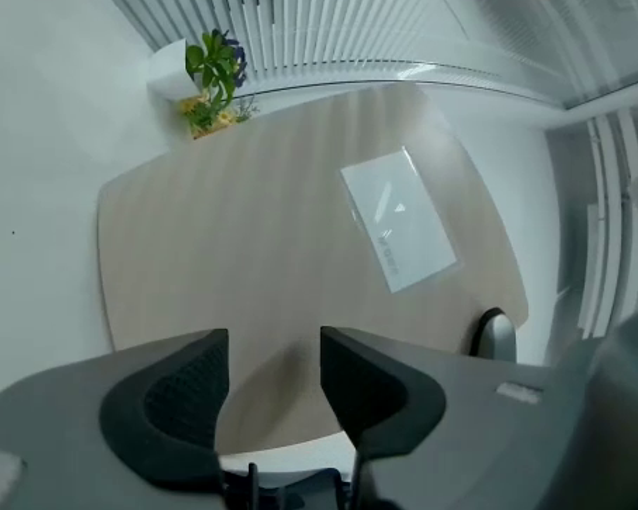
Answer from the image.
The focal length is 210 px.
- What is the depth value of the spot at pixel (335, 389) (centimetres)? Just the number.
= 9.6
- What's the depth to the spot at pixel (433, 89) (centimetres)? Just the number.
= 49.2
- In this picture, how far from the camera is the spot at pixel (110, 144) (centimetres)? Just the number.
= 13.3
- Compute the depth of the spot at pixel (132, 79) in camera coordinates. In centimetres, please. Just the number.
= 14.7
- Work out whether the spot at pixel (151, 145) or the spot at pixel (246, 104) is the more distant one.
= spot at pixel (246, 104)
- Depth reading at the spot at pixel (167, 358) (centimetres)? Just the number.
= 6.0
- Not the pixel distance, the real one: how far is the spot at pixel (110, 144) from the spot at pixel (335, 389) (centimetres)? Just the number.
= 27.9
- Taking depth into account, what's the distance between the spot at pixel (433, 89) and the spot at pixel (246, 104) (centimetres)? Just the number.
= 54.4
